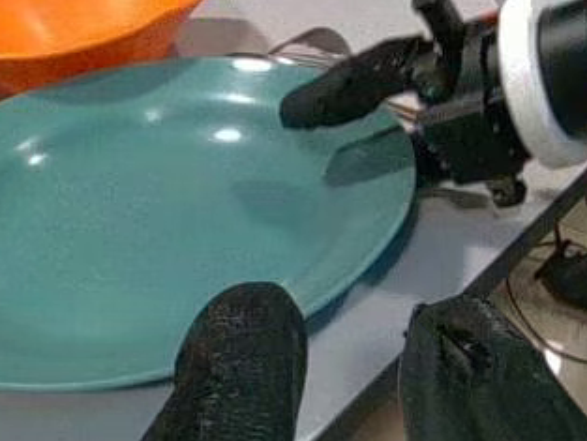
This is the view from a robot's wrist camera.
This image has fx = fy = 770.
spatial distance the plate at pixel <117, 235> to the spot at <64, 115> ... 9 centimeters
the plate at pixel <117, 235> camera range ... 32 centimeters
camera-to-spot at <332, 254> distance ... 29 centimeters
direct distance the spot at <332, 254>–the spot at <567, 303> ... 103 centimeters
the spot at <285, 181> depth ... 34 centimeters
